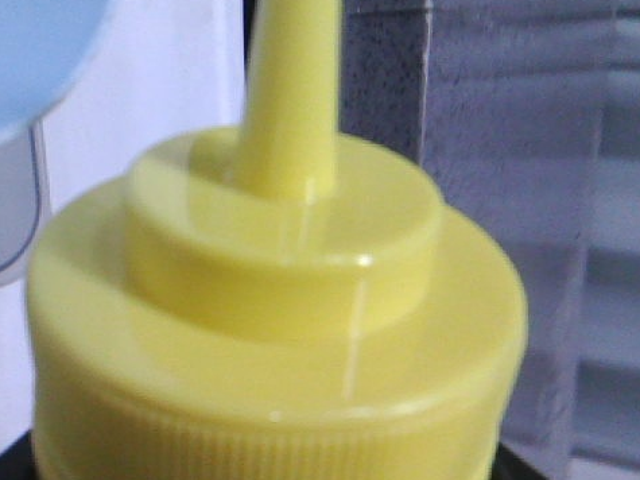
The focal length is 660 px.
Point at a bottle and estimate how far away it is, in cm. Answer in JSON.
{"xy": [279, 339], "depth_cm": 6.9}
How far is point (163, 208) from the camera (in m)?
0.073
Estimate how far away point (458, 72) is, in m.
0.320
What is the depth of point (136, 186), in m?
0.077
